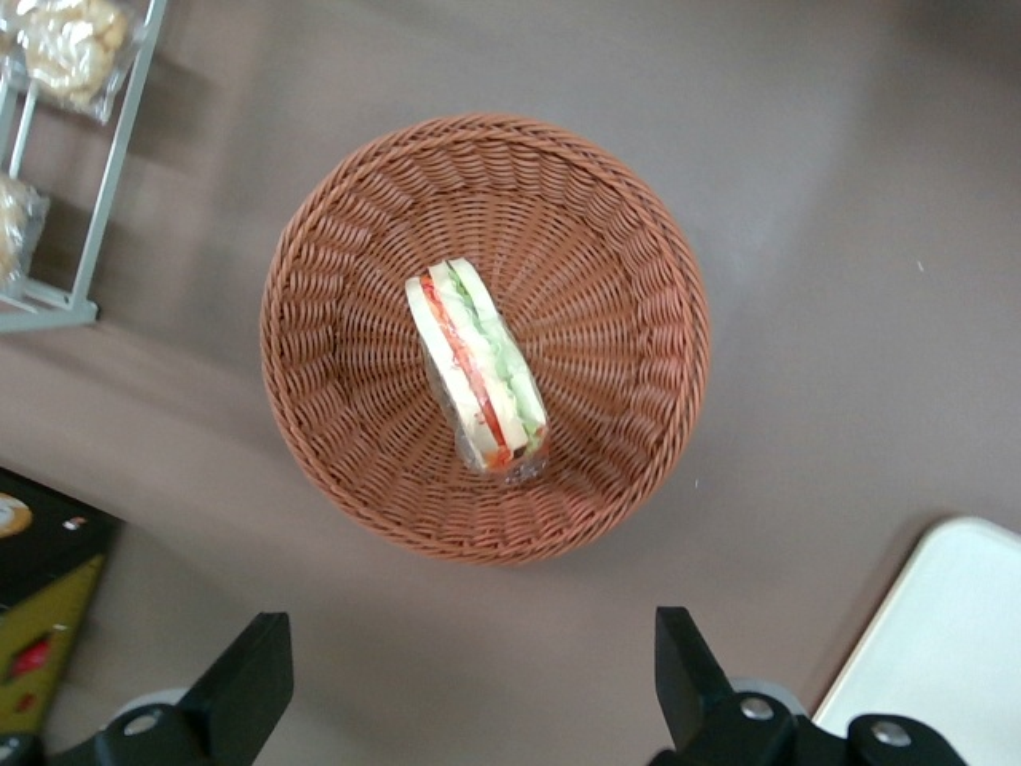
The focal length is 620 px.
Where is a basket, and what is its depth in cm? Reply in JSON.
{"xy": [638, 241], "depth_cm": 40.5}
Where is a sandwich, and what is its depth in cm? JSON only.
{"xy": [476, 366], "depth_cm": 36.4}
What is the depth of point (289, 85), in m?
0.430
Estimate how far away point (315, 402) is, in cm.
43.2
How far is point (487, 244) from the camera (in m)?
0.428
